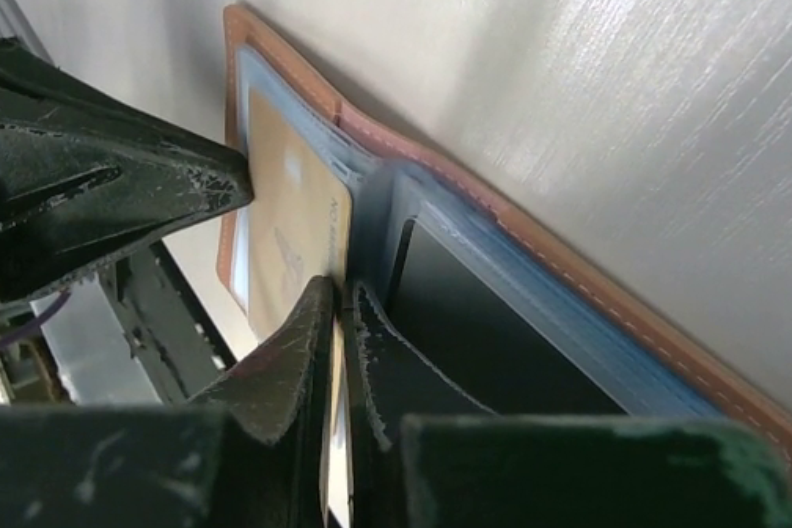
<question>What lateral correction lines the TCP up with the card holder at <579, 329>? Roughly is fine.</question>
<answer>4 cm to the right to line up with the card holder at <579, 329>.</answer>
